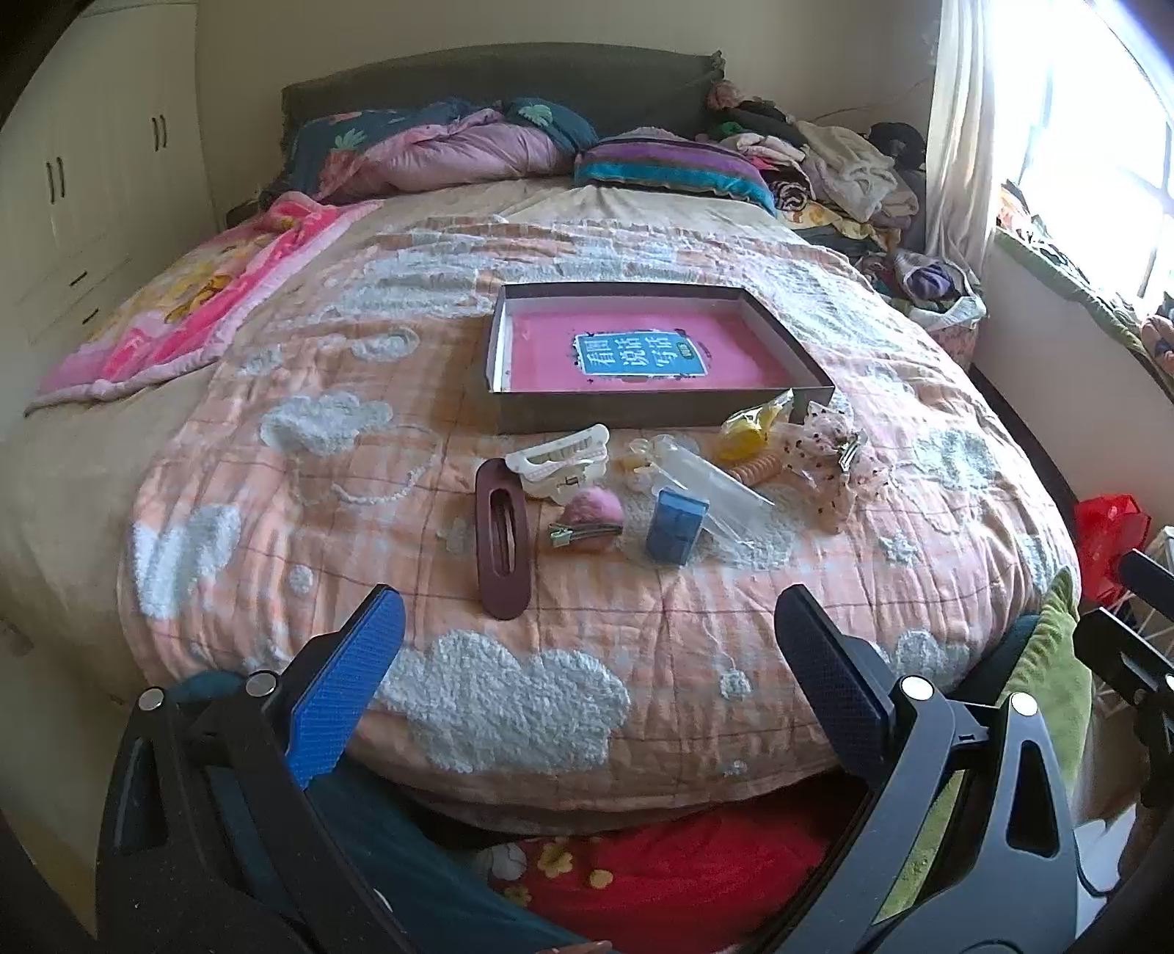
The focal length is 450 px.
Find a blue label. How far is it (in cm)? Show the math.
Pixel: (637, 357)
Edges: (574, 354), (701, 354)
Apparent size = 701 - 574 = 127 px
Real size ≈ 13.0 cm
Depth = focal length * real size / apparent size = 450 * 13.0 / 127 = 46.1 cm
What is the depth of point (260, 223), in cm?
97.4
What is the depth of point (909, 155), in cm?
129.0
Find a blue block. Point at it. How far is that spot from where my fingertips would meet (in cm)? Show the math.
Where the fingertips would meet: pixel (585, 585), depth ≈ 13.1 cm
Blue block: pixel (676, 528), depth ≈ 26.9 cm
Ahead = object depth - fingertip depth = 26.9 - 13.1 = 13.8 cm
Right of the fingertips ≈ 5.5 cm
Down from the fingertips ≈ 0.2 cm
Total distance = sqrt(ahead^2 + right^2 + down^2) = sqrt(13.8^2 + 5.5^2 + 0.2^2) = 14.9 cm
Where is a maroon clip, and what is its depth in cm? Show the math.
Pixel: (502, 539)
Edges: (476, 540), (528, 537)
Apparent size = sqrt((528 - 476)^2 + (540 - 537)^2) = 52 px
Real size ≈ 3.2 cm
Depth = focal length * real size / apparent size = 450 * 3.2 / 52 = 27.7 cm
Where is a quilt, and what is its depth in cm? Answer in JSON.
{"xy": [514, 682], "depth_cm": 23.3}
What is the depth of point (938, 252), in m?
1.28
